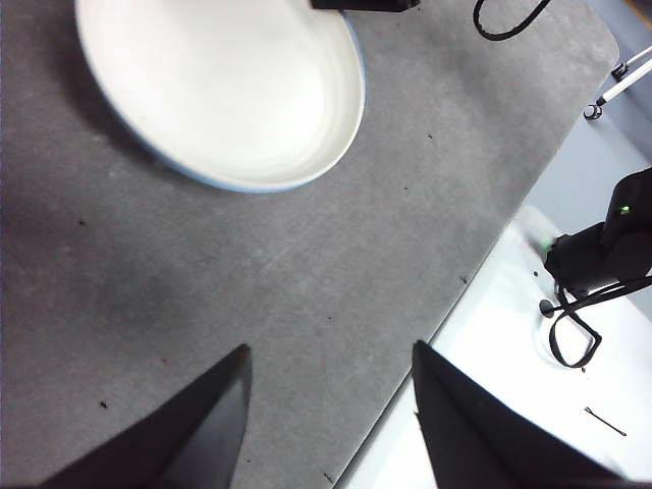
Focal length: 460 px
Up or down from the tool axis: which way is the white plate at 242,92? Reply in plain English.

In the gripper's own frame, pointing straight at the white plate at 242,92 requires the gripper to move up.

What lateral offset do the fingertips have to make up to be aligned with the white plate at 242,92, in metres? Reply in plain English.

Centering the tool tip on the white plate at 242,92 calls for a sideways translation of 0.080 metres left.

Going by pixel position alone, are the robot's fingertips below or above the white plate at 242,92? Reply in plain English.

In the 2D image, the robot's fingertips are below the white plate at 242,92.

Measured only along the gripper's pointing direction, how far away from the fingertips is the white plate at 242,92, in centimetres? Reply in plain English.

The along-axis distance from the fingertips to the white plate at 242,92 works out to 32.1 centimetres.

